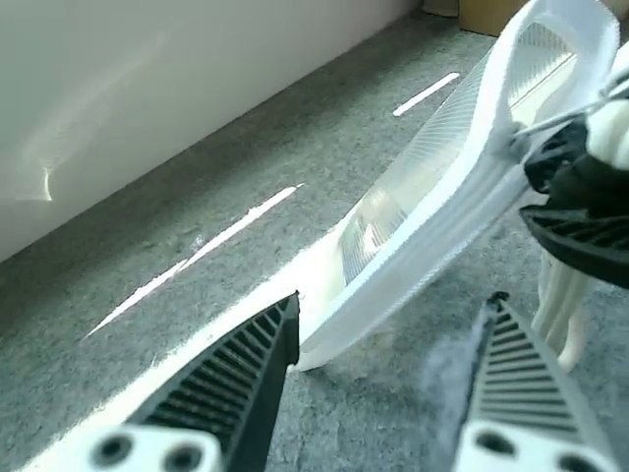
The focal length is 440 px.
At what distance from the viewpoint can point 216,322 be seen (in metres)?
0.328

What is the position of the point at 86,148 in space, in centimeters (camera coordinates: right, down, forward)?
(-22.5, -8.5, 44.2)

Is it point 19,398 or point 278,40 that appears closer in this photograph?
point 19,398

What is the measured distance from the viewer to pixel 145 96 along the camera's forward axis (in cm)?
45.2

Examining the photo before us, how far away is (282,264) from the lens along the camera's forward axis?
1.153ft

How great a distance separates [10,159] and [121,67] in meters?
0.132

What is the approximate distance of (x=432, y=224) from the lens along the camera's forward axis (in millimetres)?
136

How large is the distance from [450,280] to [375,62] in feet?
1.100

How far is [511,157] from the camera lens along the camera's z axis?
4.89 inches

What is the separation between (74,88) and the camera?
16.09 inches

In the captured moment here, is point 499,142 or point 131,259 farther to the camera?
point 131,259

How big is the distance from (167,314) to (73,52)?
24.9 cm

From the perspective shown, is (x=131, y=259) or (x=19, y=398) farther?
(x=131, y=259)

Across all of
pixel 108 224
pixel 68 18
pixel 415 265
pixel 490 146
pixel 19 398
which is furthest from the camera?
pixel 108 224

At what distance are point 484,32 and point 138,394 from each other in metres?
0.515

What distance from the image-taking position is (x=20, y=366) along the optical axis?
34.3 cm

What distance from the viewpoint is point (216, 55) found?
1.559 feet

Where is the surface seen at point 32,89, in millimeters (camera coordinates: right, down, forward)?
(-246, -127, 389)

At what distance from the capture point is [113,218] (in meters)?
0.447

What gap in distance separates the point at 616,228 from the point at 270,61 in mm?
486

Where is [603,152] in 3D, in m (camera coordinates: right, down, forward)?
(0.057, -0.016, 0.088)

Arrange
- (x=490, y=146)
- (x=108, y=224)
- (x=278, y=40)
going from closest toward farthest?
(x=490, y=146) → (x=108, y=224) → (x=278, y=40)

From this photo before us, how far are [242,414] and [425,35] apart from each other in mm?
567
